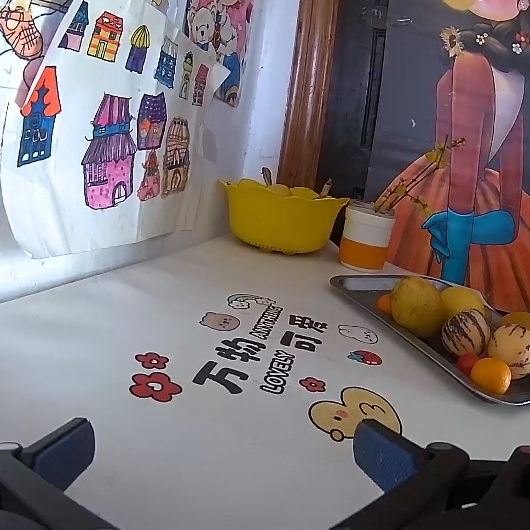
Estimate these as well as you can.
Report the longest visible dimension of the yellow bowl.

The actual length of the yellow bowl is close to 162 millimetres.

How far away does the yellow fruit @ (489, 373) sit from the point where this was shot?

The camera is separated from the yellow fruit @ (489, 373) by 261 millimetres.

